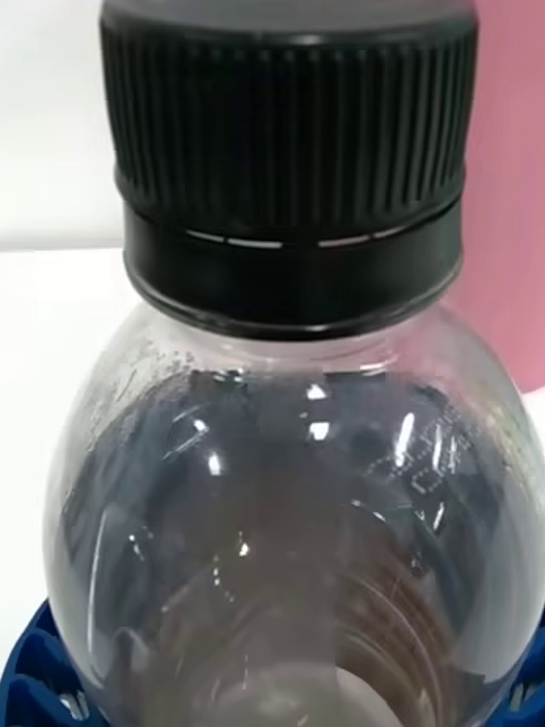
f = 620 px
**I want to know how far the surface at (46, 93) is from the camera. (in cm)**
35.4 centimetres

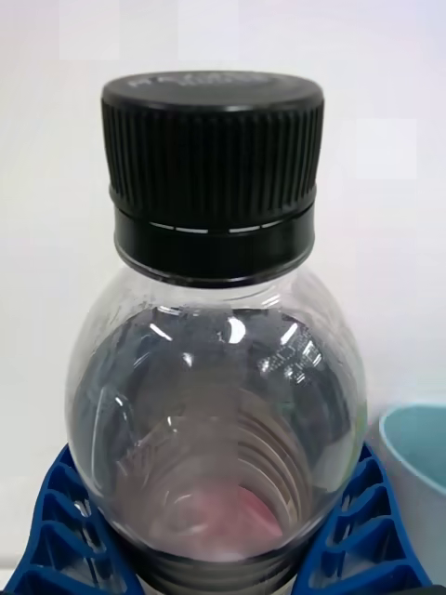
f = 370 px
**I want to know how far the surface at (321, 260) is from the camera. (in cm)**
36.3 centimetres

